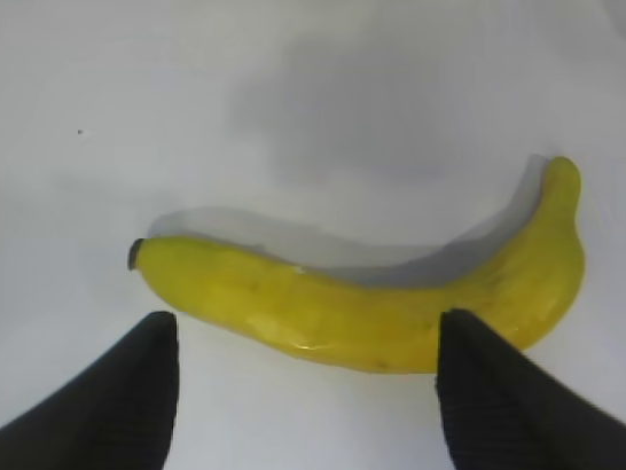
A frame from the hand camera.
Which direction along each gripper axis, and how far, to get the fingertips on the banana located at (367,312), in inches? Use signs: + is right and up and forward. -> 0.9, -1.8, 3.5
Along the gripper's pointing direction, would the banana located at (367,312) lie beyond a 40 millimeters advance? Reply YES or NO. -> YES
